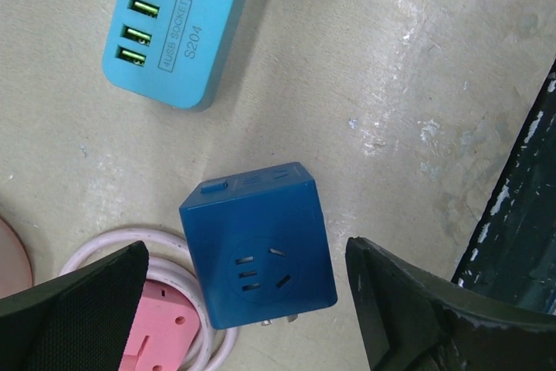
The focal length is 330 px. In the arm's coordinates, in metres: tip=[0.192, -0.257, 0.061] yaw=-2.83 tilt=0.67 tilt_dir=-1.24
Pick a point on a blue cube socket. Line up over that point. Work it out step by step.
Blue cube socket: at (251, 216)
Where the gripper would land: (251, 242)
Error right in the picture: about 0.000 m
Error up in the picture: about 0.015 m
Picture right, in the arm's axes = (cos(yaw), sin(yaw)) = (cos(-2.83), sin(-2.83)) = (-0.952, -0.307)
Picture up, in the arm's axes = (-sin(yaw), cos(yaw)) = (0.307, -0.952)
Move = error right * picture right + error up * picture up = 0.000 * (-0.952, -0.307) + 0.015 * (0.307, -0.952) = (0.005, -0.014) m
Target = tip + move = (0.192, -0.257) + (0.005, -0.014) = (0.197, -0.271) m
Length of the move = sqrt(0.005^2 + (-0.014)^2) = 0.015 m
Lined up to begin with (within 0.02 m)? 0.015 < 0.02, so yes
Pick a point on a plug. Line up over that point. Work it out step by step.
Plug: at (167, 321)
Where the gripper would land: (251, 242)
Error right in the picture: about -0.050 m
Error up in the picture: about -0.057 m
Picture right, in the arm's axes = (cos(yaw), sin(yaw)) = (cos(-2.83), sin(-2.83)) = (-0.952, -0.307)
Picture up, in the arm's axes = (-sin(yaw), cos(yaw)) = (0.307, -0.952)
Move = error right * picture right + error up * picture up = -0.050 * (-0.952, -0.307) + (-0.057) * (0.307, -0.952) = (0.030, 0.070) m
Target = tip + move = (0.192, -0.257) + (0.030, 0.070) = (0.222, -0.187) m
Length of the move = sqrt(0.030^2 + 0.070^2) = 0.076 m
Lined up to begin with (within 0.02 m)? 0.076 >= 0.02, so no
